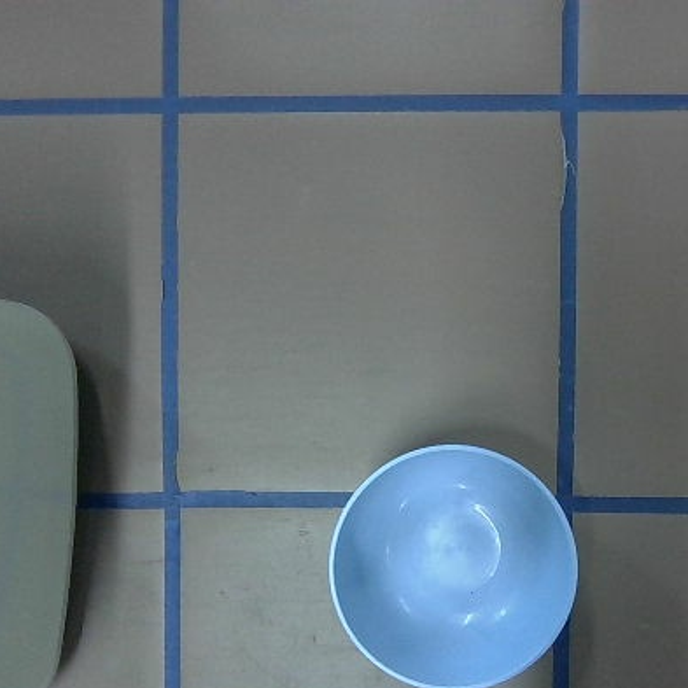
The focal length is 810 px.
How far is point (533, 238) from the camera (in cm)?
48.5
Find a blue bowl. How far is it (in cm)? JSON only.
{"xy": [452, 547], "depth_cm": 49.3}
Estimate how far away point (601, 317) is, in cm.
48.6
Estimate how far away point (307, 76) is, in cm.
48.5
